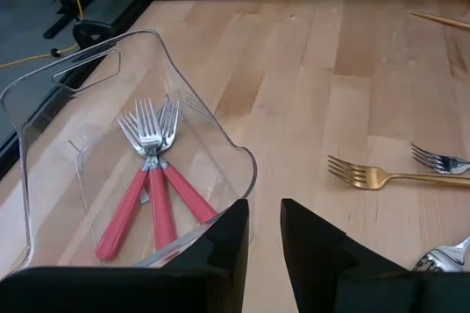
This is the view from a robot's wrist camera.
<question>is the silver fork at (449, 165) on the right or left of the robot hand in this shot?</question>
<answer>right</answer>
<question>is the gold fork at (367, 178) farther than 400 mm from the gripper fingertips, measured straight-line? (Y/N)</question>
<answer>N</answer>
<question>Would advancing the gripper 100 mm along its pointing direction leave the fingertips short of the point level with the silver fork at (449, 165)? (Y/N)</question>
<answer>Y</answer>
